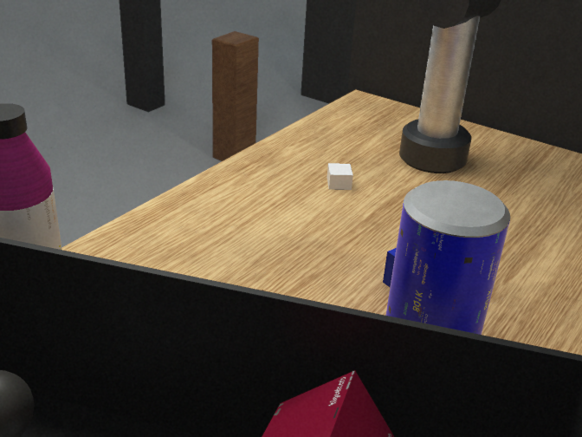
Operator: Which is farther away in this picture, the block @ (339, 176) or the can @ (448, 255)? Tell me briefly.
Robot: The block is farther.
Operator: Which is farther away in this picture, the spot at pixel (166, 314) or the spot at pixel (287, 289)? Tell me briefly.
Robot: The spot at pixel (287, 289) is farther.
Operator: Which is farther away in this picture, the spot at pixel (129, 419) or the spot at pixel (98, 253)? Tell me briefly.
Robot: The spot at pixel (98, 253) is farther.
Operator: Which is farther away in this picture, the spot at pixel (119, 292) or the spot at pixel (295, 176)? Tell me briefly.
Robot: The spot at pixel (295, 176) is farther.
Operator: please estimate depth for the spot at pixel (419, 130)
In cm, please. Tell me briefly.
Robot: The depth is 75.4 centimetres.
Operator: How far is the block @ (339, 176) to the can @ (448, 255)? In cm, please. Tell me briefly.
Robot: Around 27.9 centimetres, point to point.
